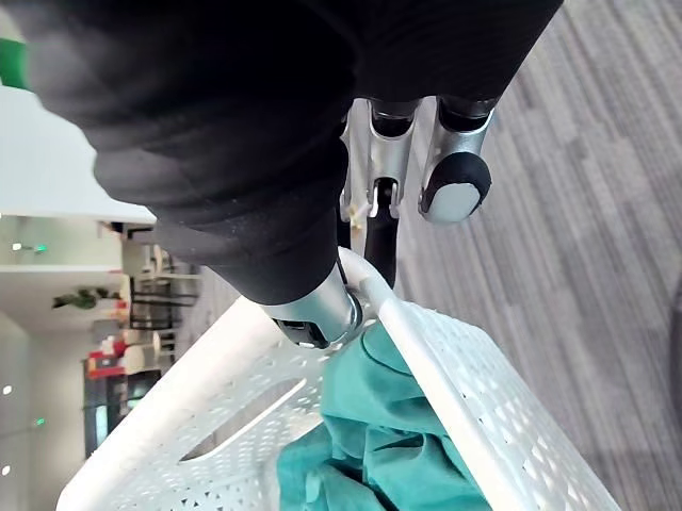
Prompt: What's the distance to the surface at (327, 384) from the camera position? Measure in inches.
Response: Looking through the camera, the surface at (327, 384) is about 5.7 inches away.

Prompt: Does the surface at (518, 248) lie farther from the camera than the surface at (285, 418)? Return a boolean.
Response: True

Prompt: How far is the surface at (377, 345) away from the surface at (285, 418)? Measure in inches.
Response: The 3D distance between the surface at (377, 345) and the surface at (285, 418) comes to 5.5 inches.

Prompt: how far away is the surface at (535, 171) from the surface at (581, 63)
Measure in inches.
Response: Going straight from the surface at (581, 63) to the surface at (535, 171) covers 8.0 inches.

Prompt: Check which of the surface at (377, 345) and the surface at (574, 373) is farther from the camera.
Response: Comparing the surface at (377, 345) with the surface at (574, 373), the object at greater depth is the surface at (574, 373).

